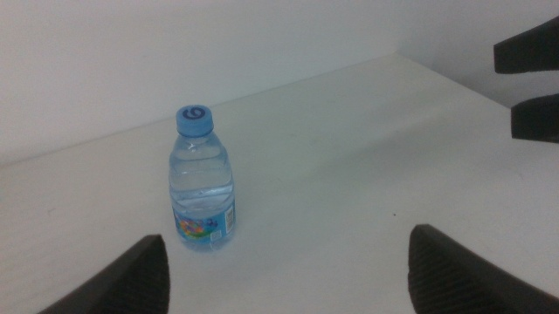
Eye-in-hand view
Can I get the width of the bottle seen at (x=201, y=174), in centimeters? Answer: 6.0 cm
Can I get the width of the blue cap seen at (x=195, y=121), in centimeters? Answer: 3.2 cm
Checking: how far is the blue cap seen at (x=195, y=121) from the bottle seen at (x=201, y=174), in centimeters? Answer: 5.3 cm
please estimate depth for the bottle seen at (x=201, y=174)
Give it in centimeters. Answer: 37.3 cm
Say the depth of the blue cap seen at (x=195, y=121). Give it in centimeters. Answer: 35.1 cm
